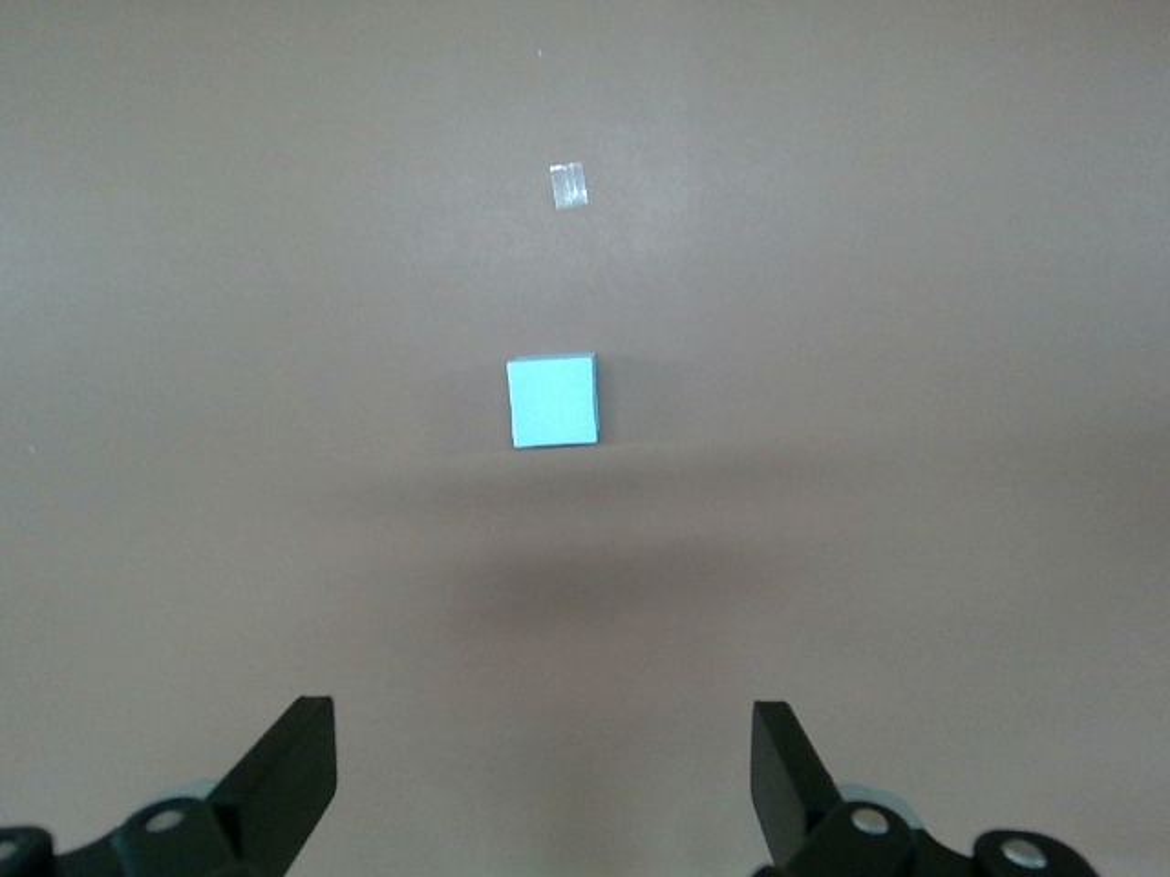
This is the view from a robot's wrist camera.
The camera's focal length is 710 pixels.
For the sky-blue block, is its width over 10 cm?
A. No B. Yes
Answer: A. No
